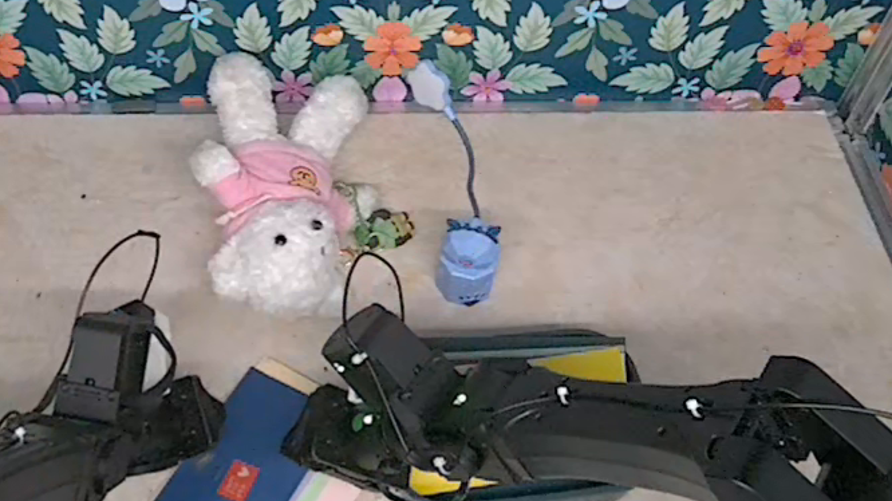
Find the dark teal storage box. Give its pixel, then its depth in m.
(517, 354), 0.923 m
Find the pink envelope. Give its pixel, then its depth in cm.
(334, 498), 91.0 cm
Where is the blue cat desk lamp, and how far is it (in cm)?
(469, 255), 98.6 cm
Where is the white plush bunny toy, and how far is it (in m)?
(283, 215), 0.990 m
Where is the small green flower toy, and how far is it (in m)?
(390, 231), 1.085 m
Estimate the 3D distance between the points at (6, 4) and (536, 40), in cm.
62.9
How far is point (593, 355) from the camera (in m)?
0.928
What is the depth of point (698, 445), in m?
0.531
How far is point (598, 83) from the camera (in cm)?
123.9
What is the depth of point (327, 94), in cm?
112.9
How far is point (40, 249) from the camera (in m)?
1.100
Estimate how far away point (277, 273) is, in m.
0.970
